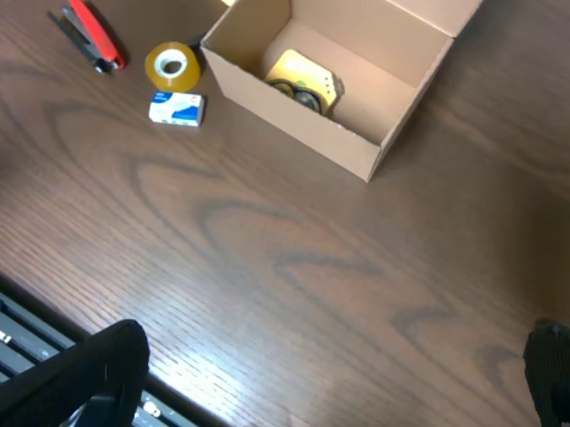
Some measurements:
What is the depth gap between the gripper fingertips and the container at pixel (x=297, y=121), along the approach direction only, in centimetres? About 31.5 centimetres
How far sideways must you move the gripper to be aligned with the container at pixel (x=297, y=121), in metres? Left by 0.034 metres
